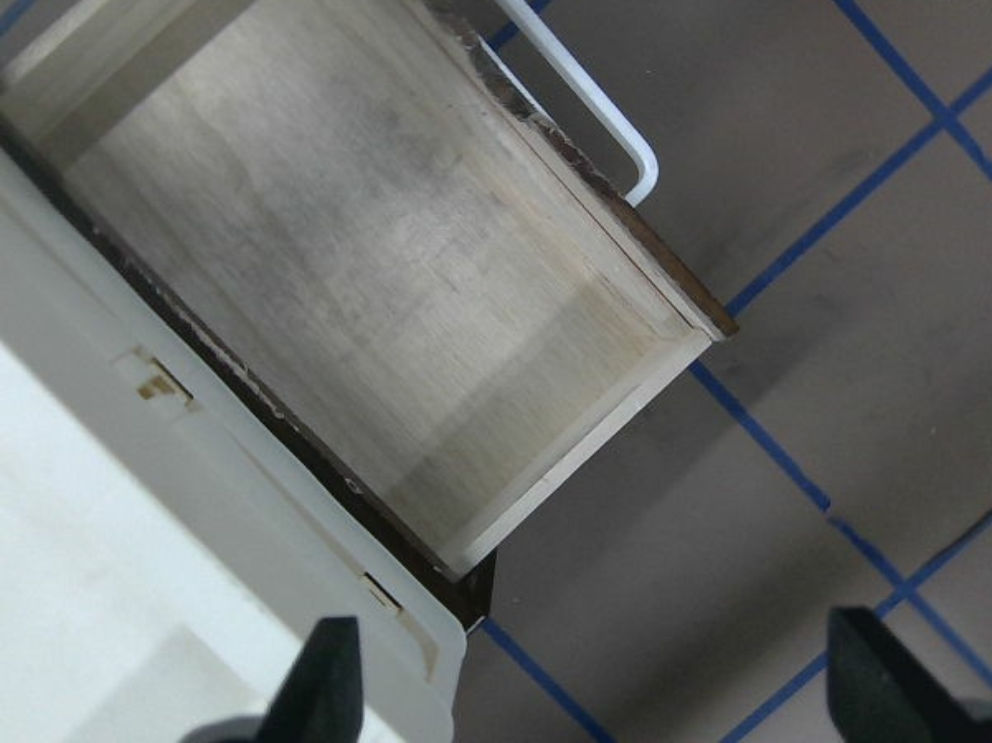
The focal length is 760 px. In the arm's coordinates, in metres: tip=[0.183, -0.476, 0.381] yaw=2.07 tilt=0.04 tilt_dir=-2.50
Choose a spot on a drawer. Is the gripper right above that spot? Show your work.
Drawer: pixel (382, 281)
Where the gripper would land: (557, 425)
Error right in the picture ≈ -0.094 m
Error up in the picture ≈ 0.082 m
Picture right, in the arm's axes = (cos(yaw), sin(yaw)) = (cos(2.07), sin(2.07)) = (-0.479, 0.878)
Picture up, in the arm's axes = (-sin(yaw), cos(yaw)) = (-0.878, -0.479)
Move = error right * picture right + error up * picture up = -0.094 * (-0.479, 0.878) + 0.082 * (-0.878, -0.479) = (-0.027, -0.122) m
Target = tip + move = (0.183, -0.476) + (-0.027, -0.122) = (0.156, -0.598) m
Length of the move = sqrt((-0.027)^2 + (-0.122)^2) = 0.125 m
Lined up (within 0.02 m)? 0.125 >= 0.02, so no
